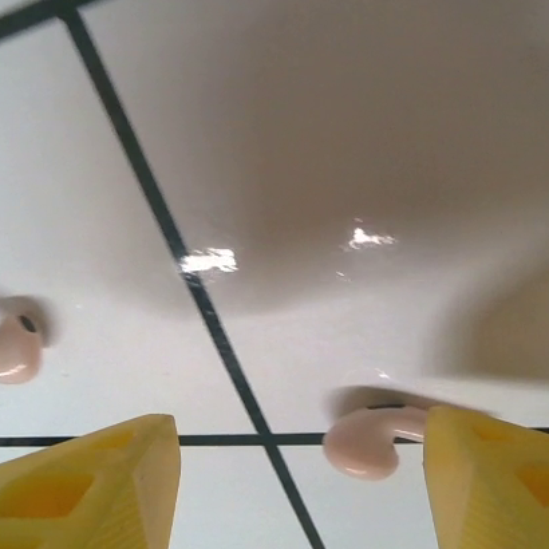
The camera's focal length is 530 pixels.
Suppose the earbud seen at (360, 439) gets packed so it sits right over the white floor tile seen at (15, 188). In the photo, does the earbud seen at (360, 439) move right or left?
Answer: Left
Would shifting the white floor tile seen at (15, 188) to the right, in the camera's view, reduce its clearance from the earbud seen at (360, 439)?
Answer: Yes
